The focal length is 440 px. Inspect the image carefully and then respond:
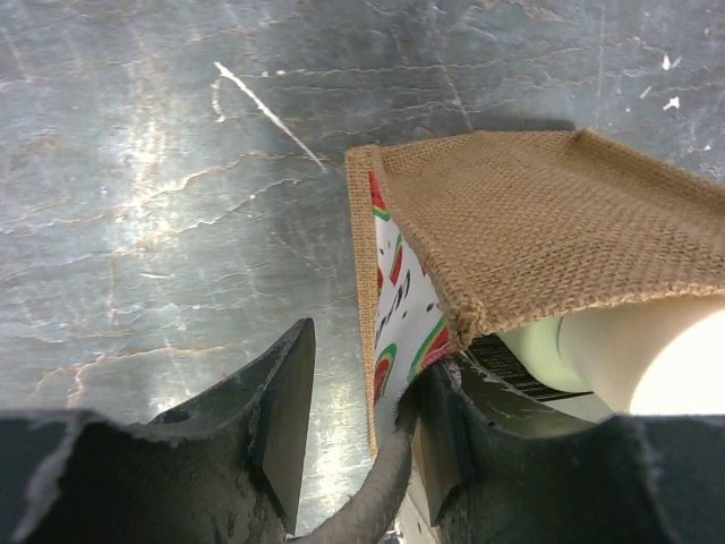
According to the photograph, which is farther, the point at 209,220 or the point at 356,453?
the point at 356,453

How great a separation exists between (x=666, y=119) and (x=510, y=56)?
0.378 feet

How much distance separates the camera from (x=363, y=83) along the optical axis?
0.693ft

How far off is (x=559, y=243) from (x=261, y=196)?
0.493 feet

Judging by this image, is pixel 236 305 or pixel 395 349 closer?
pixel 395 349

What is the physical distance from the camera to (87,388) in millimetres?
245

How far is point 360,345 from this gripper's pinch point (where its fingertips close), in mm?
132

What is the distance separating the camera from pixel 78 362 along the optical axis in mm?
237

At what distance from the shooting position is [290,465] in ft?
0.327

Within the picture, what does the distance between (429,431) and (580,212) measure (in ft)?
0.272

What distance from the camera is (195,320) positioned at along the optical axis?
0.799 feet

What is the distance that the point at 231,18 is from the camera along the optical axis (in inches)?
7.35

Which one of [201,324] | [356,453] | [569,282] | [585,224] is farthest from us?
[356,453]

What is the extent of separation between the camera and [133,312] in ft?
0.764

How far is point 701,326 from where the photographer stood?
111 mm

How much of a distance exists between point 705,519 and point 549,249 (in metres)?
0.095

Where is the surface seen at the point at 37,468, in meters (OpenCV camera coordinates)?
(-0.024, 0.014, 0.032)

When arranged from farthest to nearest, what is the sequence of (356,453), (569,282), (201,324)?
(356,453) > (201,324) > (569,282)

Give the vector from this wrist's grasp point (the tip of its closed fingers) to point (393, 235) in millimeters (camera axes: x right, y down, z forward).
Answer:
(11, -31, 0)

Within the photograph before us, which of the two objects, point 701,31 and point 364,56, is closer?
point 364,56

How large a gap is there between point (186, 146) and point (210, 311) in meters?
0.089

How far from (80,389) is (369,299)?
16.9 cm

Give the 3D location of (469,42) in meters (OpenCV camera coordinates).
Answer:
(0.049, -0.112, 0.215)

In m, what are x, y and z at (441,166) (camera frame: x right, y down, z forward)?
(0.032, -0.047, 0.200)

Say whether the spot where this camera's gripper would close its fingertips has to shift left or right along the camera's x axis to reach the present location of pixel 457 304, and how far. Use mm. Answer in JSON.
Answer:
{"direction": "right", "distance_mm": 22}

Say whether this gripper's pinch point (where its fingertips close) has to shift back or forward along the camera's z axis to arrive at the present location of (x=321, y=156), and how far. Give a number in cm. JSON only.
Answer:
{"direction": "forward", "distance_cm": 7.3}

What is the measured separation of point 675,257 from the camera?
11.4cm
